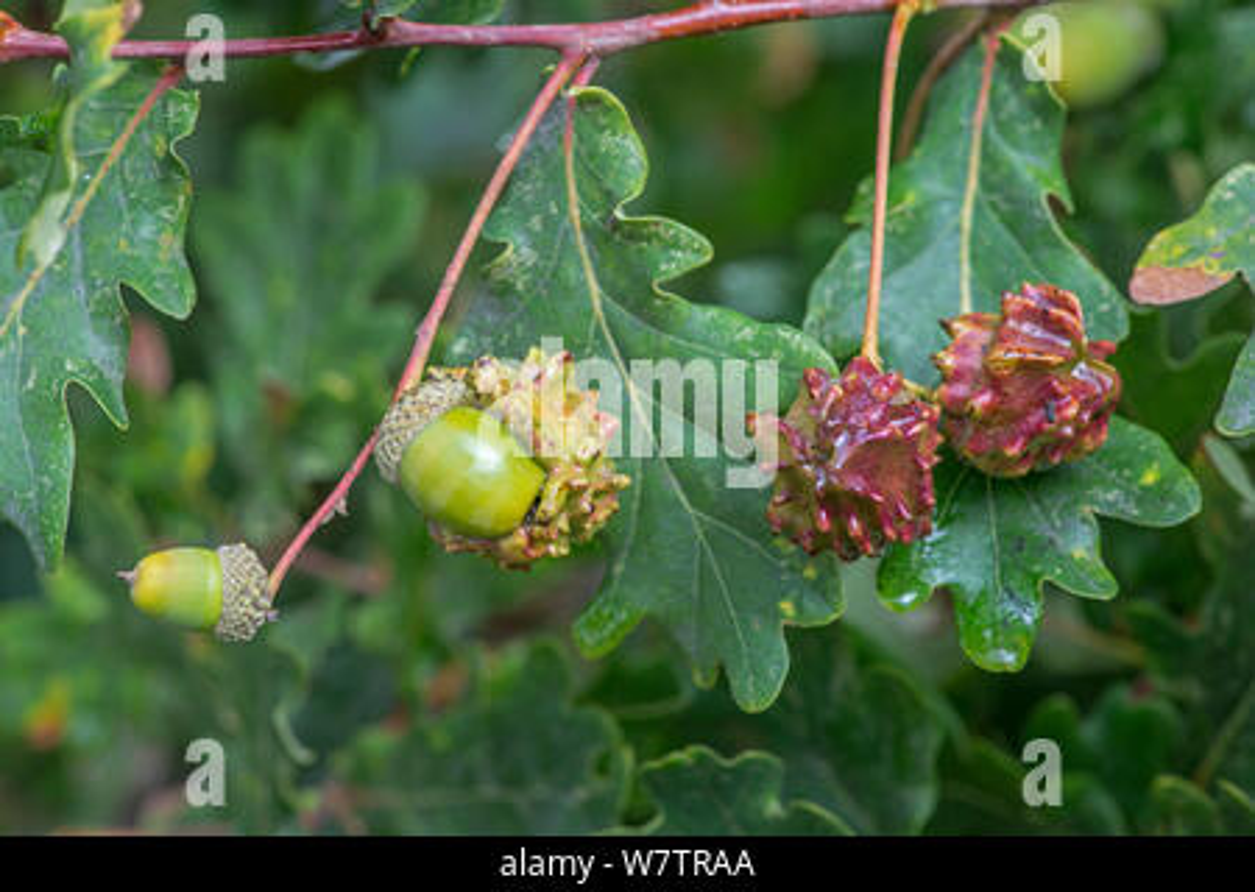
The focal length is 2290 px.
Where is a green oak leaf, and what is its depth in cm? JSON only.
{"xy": [631, 324], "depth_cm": 29.7}
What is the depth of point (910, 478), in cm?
27.3
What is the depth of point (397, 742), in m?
0.37
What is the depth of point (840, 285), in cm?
30.6
